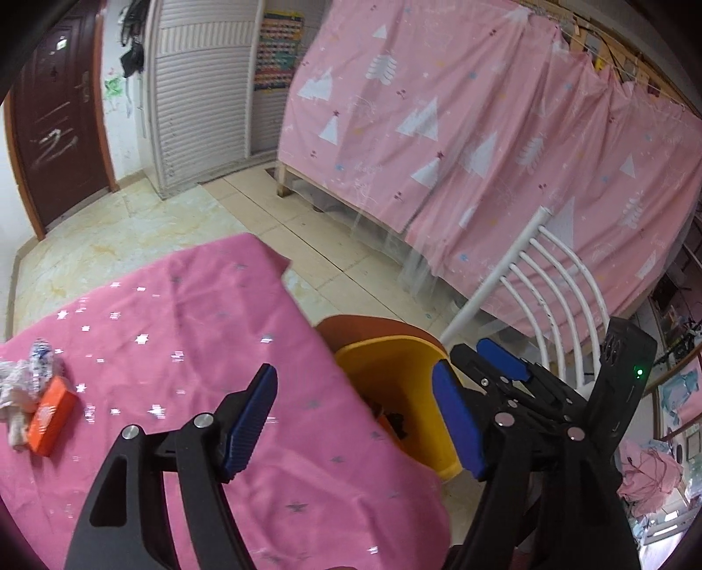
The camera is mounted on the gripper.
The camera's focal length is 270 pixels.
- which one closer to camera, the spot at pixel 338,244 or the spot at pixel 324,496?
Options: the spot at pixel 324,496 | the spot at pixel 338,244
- the spot at pixel 324,496
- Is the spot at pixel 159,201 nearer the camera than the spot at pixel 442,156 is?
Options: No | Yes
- No
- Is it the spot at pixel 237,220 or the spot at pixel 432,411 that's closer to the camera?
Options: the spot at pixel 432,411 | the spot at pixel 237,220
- the spot at pixel 432,411
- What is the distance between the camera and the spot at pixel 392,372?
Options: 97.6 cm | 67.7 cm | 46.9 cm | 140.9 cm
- 46.9 cm
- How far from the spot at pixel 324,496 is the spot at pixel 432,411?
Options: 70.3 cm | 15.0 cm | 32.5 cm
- 32.5 cm
